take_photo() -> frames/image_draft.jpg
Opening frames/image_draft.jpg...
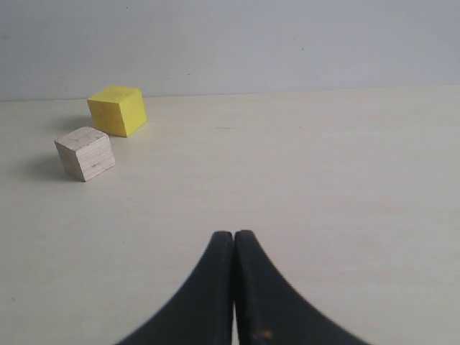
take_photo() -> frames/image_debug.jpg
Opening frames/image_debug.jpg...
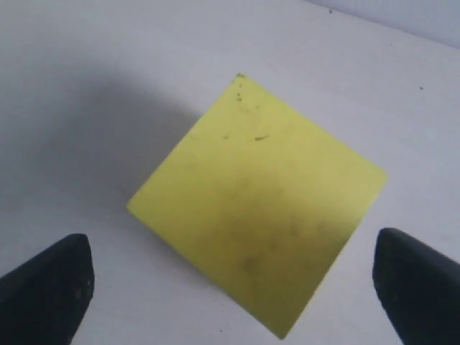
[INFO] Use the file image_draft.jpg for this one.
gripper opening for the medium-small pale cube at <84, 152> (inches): 2.8
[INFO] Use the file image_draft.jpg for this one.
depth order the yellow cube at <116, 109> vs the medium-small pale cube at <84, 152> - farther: yellow cube
